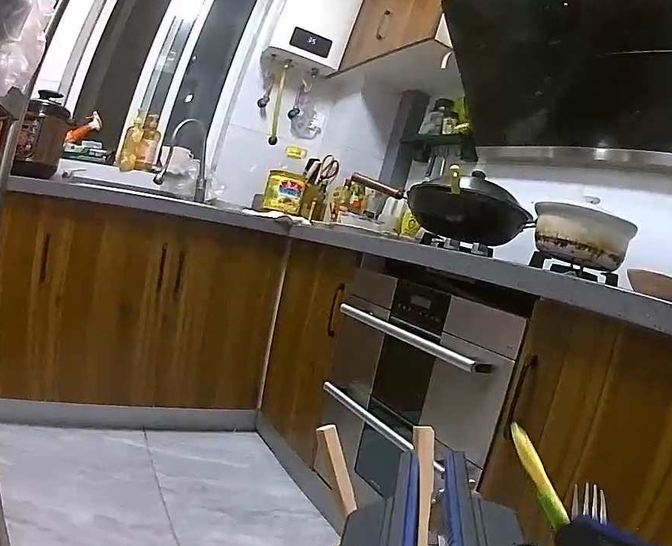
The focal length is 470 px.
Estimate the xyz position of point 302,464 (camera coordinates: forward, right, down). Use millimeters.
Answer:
(1357, -116, 574)

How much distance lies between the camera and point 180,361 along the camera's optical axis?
1.534 m

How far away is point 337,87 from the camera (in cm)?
216.1

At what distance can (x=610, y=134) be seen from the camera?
1.134m

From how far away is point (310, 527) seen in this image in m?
1.153

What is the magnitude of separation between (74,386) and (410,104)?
5.734 ft

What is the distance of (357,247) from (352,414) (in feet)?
1.400

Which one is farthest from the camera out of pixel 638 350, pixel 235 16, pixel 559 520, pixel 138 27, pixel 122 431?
pixel 235 16

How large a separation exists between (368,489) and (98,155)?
5.589 ft

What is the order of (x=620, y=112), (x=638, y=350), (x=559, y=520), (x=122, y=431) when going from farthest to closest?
1. (x=122, y=431)
2. (x=620, y=112)
3. (x=638, y=350)
4. (x=559, y=520)

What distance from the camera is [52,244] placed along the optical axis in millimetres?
1281

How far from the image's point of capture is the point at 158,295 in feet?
4.825

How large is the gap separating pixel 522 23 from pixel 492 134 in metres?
0.432

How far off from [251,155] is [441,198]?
44.13 inches

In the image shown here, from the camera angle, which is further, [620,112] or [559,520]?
[620,112]

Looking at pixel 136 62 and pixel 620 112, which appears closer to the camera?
pixel 620 112

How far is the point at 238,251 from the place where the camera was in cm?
158.0

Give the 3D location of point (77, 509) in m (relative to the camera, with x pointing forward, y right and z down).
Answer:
(0.978, -0.702, 0.556)

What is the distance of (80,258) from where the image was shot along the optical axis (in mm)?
1331

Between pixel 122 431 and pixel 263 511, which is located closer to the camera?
pixel 263 511

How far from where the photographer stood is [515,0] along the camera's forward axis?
119.4cm

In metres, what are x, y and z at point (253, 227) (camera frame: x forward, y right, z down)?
(1.573, -0.278, -0.157)

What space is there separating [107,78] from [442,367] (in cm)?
191.0
